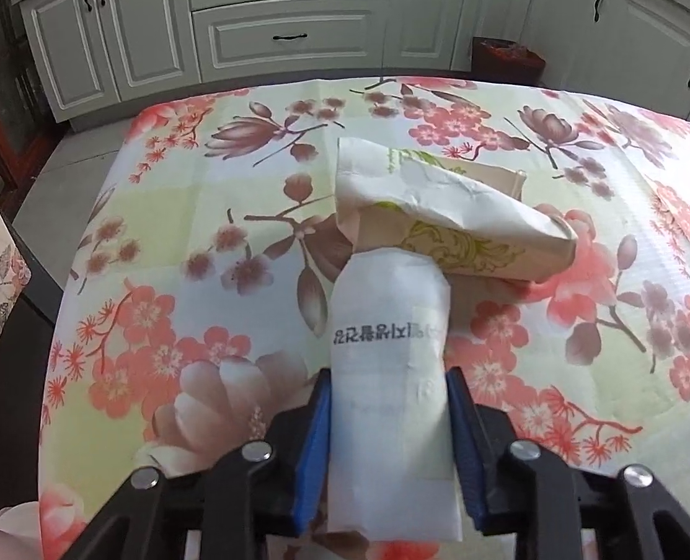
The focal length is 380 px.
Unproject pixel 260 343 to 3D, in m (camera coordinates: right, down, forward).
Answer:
(-0.034, 0.025, 0.147)

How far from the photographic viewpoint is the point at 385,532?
0.295 ft

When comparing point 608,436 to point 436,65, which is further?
point 436,65

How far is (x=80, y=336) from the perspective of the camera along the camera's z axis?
0.480 ft

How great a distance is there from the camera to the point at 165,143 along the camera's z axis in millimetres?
226

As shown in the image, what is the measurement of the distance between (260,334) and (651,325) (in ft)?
0.61

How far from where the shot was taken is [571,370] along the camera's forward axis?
0.447 ft

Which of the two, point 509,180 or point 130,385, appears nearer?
point 130,385

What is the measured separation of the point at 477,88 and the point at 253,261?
0.23 metres

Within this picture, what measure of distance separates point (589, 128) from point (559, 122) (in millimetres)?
32

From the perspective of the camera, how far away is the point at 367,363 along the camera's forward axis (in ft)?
0.36

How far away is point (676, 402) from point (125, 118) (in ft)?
6.18

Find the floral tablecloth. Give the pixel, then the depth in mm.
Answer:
(195, 262), 170 mm

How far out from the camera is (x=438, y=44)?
4.286 ft

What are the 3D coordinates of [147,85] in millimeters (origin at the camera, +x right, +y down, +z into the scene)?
(-844, -795, 1285)

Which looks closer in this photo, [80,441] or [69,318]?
[80,441]

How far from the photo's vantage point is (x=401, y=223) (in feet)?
0.44

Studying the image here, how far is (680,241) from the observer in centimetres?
18.1

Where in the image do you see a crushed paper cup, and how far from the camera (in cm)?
[455,213], 12.6 cm

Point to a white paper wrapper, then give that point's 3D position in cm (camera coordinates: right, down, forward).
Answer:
(387, 312), at (1.3, 1.0, 11.7)
